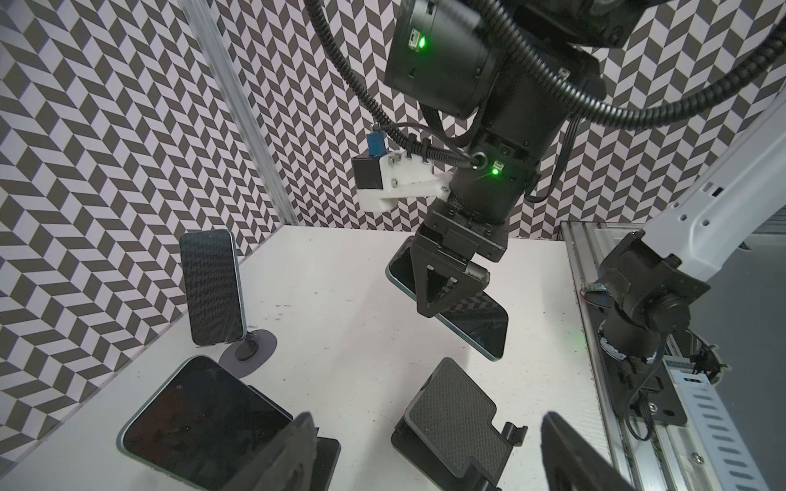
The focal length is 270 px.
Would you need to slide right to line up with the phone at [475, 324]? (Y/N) Y
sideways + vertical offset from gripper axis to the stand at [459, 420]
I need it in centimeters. right by 3.5 centimetres and down by 13.4 centimetres
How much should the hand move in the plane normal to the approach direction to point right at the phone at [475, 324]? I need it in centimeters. right by 6.0 centimetres and down by 9.1 centimetres
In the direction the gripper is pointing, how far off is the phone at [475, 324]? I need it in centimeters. ~17.0 centimetres
